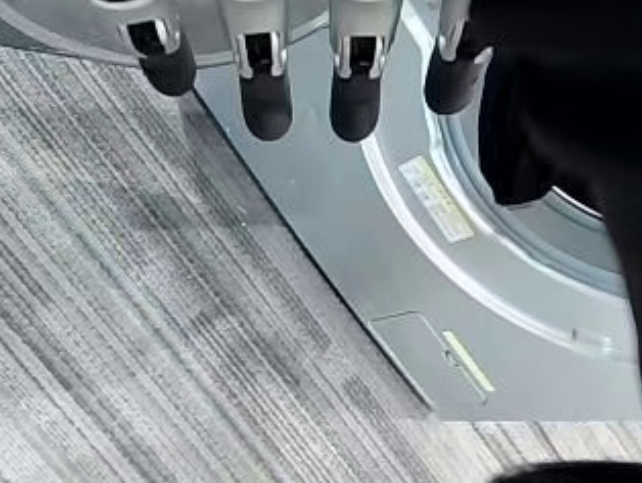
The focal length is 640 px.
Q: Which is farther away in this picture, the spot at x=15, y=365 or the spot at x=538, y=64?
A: The spot at x=15, y=365
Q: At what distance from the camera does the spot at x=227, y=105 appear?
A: 0.694 m
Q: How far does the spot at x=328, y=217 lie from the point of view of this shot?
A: 0.691 m
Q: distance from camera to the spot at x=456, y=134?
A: 0.560 m
